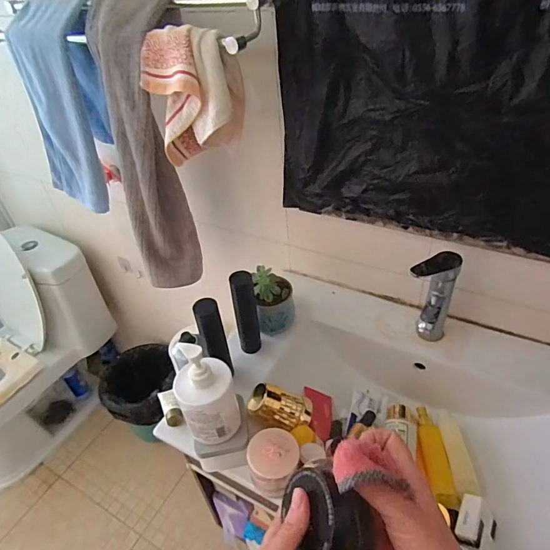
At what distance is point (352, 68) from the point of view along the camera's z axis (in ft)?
1.96

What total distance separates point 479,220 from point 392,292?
25.1cm

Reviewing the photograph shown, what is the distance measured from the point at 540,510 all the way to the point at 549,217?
0.42 m

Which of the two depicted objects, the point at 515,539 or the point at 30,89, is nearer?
the point at 515,539

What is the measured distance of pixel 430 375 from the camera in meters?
0.76

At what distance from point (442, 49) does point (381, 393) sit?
1.881ft

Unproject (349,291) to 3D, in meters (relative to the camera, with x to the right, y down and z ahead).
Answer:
(0.162, 0.036, 0.883)

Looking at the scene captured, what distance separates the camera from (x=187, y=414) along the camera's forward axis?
547 millimetres

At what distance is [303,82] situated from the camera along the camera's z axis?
648 millimetres

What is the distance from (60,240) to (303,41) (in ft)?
3.59

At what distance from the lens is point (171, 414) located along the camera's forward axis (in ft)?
2.17

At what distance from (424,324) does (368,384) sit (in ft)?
0.72

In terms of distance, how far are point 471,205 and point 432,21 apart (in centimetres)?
26.5

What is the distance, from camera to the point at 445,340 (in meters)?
0.75

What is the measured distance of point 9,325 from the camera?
1.36m

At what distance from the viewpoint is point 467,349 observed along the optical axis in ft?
2.40

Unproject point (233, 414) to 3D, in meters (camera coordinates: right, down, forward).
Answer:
(-0.060, 0.202, 0.584)

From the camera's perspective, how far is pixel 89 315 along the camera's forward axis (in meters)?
1.37

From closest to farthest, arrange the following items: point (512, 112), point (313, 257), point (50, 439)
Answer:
point (512, 112)
point (313, 257)
point (50, 439)

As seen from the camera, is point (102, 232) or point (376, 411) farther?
point (102, 232)

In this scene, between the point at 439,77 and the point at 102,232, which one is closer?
the point at 439,77

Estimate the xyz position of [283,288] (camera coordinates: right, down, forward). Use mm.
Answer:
(16, 26, 770)

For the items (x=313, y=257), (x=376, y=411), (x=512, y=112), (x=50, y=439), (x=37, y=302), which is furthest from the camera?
(x=50, y=439)
